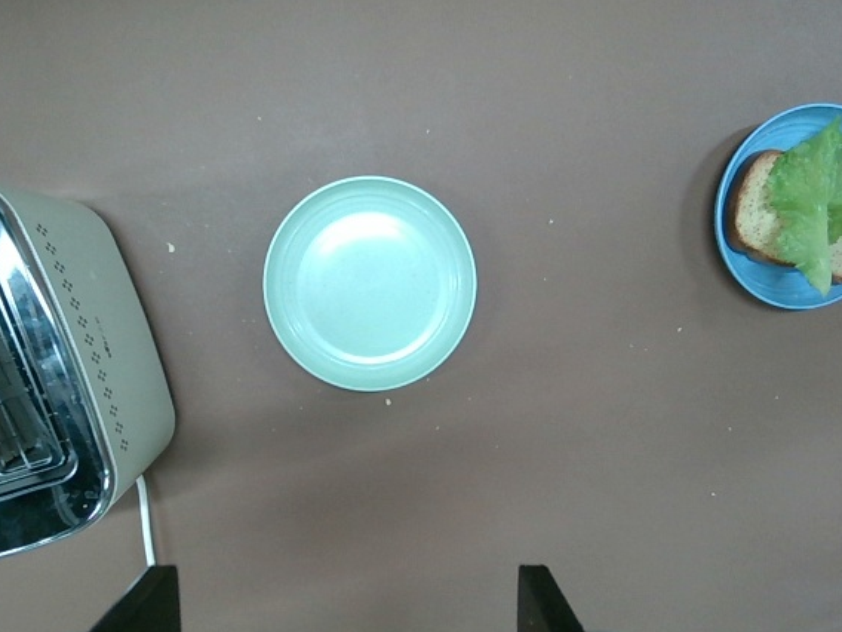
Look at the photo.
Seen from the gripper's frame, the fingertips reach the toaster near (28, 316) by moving 22 cm left, 7 cm up and 20 cm forward.
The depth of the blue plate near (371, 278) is 55 cm.
